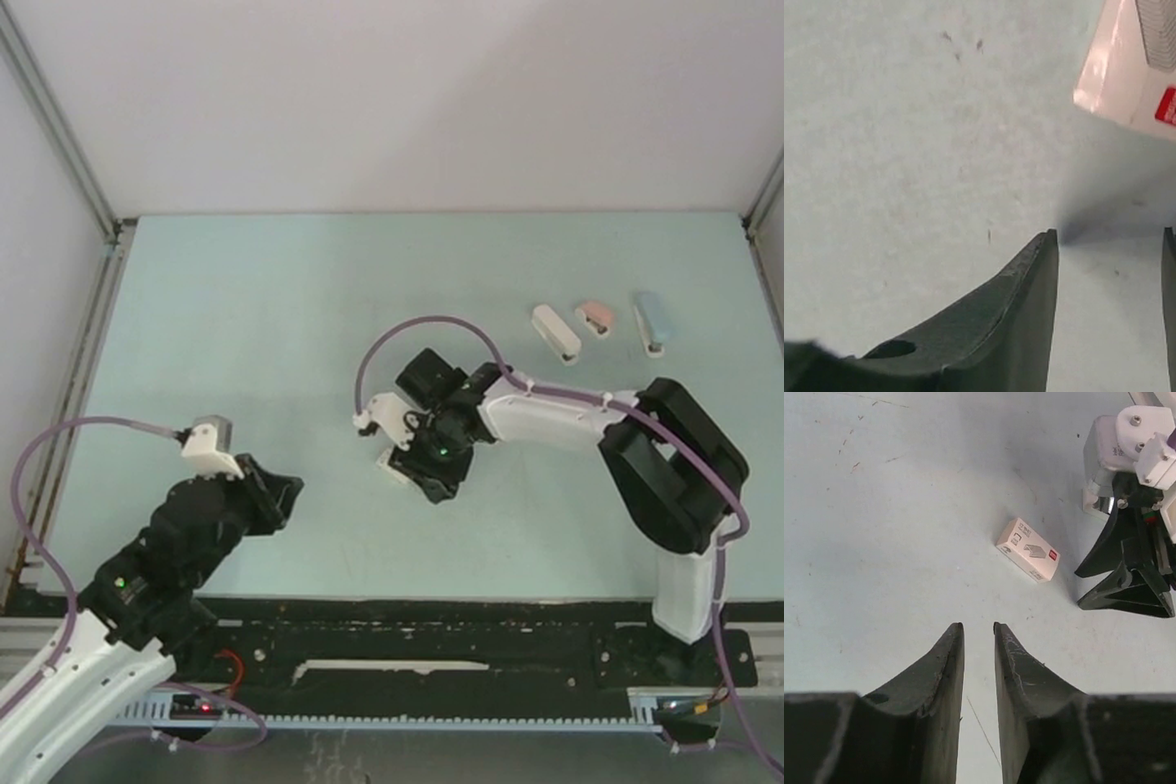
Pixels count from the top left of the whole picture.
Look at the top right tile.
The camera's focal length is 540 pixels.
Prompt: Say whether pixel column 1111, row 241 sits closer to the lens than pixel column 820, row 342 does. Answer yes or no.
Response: Yes.

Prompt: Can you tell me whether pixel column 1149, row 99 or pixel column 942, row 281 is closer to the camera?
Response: Pixel column 1149, row 99.

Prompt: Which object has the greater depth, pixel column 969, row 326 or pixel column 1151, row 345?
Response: Pixel column 1151, row 345.

